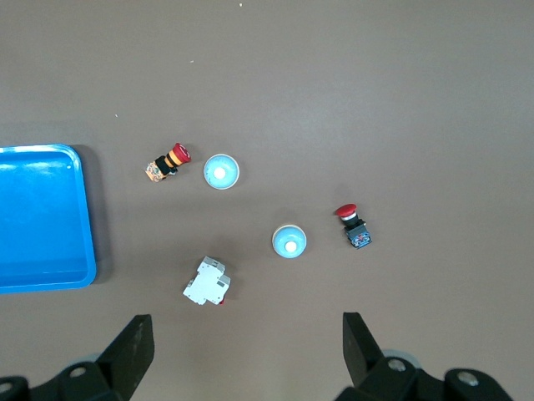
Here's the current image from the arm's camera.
- In the approach direction, what's the distance between the fingertips and the red cap located at column 180, row 152? In centimeters, please.
- Around 41.0 cm.
- Quick one: lateral offset from the jaws to the red cap located at column 180, row 152? In centimeters, please.
- 13.8 cm left.
- in gripper frame, up/down to the red cap located at column 180, row 152? In centimeters, please.
- 9.9 cm up.
